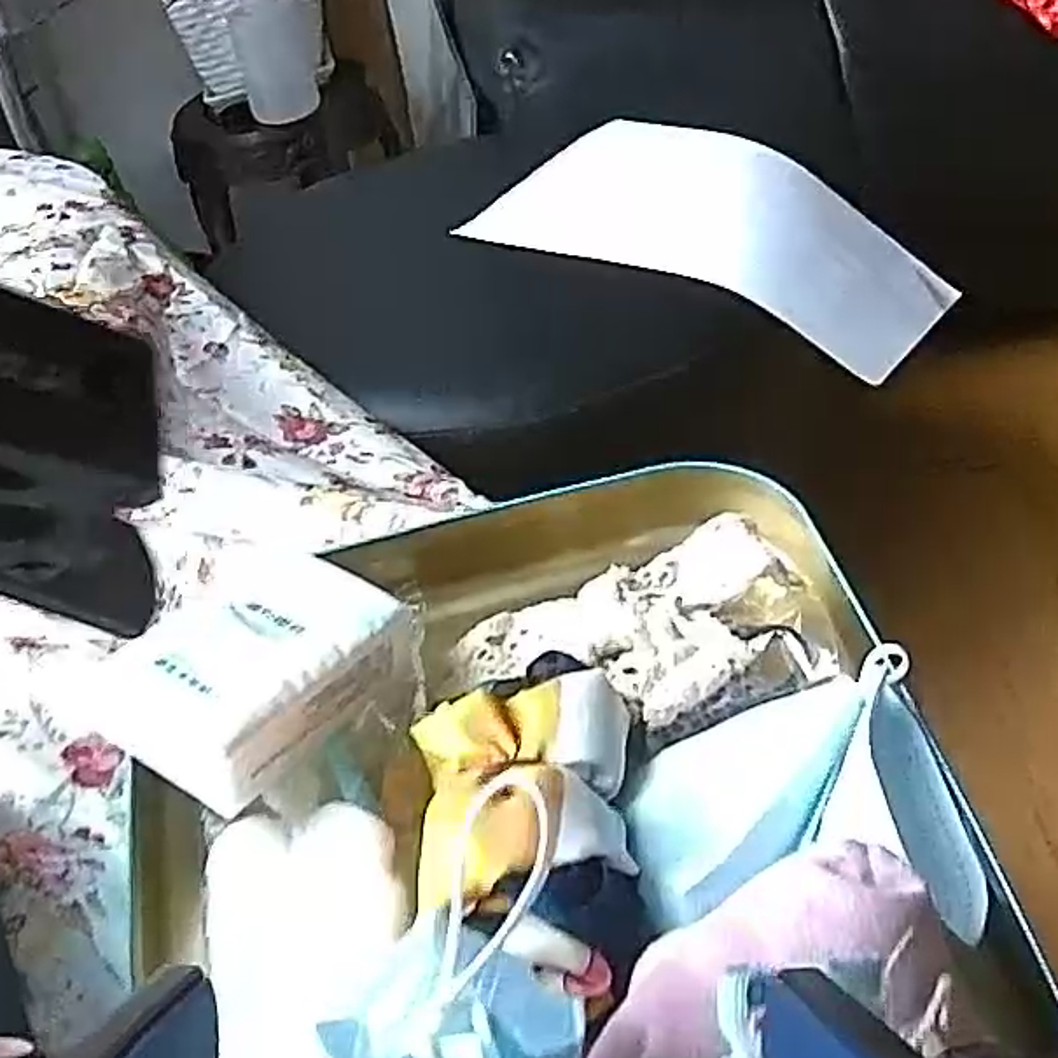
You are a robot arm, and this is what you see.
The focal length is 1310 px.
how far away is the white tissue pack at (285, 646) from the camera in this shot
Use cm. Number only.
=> 32.9
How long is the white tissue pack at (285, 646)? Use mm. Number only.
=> 75
